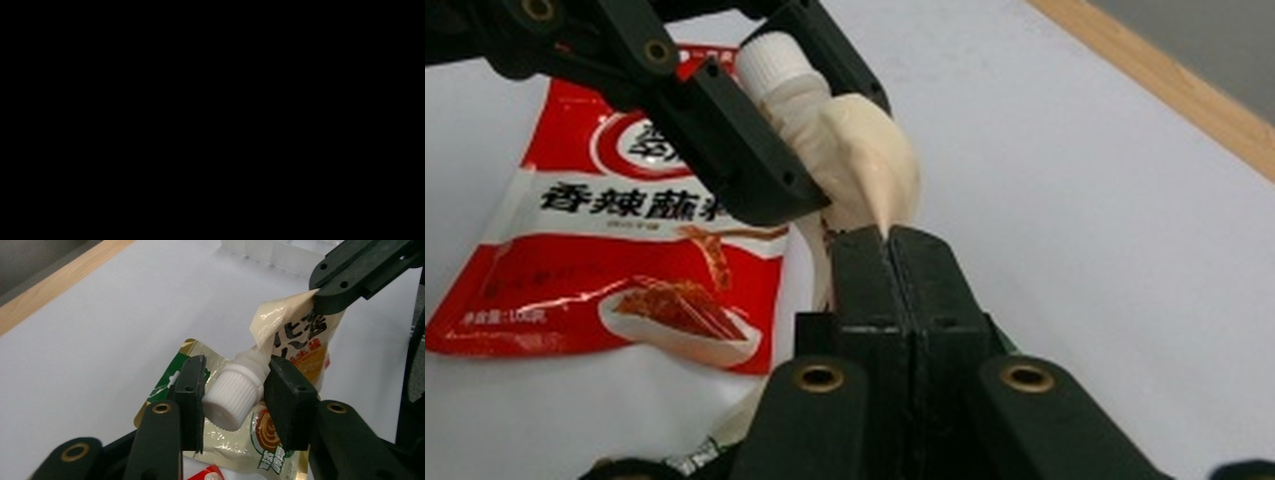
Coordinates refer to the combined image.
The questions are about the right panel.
the cap at [779, 61] distance from lens ... 14.7 cm
measured depth of point [1071, 36] ... 52.6 cm
further back: point [1136, 138] or point [926, 365] ... Point [1136, 138]
depth reading for point [830, 98] ... 15.4 cm
